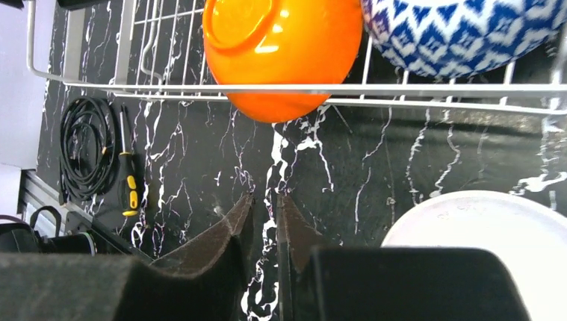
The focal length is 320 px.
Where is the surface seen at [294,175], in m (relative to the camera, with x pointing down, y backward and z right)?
(0.014, -0.294, 0.010)

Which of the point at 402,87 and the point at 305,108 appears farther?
the point at 305,108

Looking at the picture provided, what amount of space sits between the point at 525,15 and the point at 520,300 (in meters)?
0.157

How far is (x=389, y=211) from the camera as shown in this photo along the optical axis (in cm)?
24.5

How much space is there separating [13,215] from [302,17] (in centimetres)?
76.9

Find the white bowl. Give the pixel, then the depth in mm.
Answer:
[500, 242], 187 mm

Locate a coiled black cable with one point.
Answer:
[83,146]

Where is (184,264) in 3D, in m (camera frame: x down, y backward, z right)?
(0.023, -0.071, -0.022)

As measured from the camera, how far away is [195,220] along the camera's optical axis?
1.205 feet

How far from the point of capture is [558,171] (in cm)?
19.0

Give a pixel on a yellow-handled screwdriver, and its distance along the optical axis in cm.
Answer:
(130, 169), 43.7 cm

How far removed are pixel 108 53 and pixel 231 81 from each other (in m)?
0.383

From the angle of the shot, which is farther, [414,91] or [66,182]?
[66,182]

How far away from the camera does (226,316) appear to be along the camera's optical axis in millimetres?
73

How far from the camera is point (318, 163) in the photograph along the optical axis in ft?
0.921

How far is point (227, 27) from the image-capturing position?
7.98 inches

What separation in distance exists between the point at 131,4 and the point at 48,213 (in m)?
0.421

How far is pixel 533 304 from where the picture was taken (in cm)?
17.7

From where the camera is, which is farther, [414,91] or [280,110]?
[280,110]

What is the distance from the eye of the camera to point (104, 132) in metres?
0.478
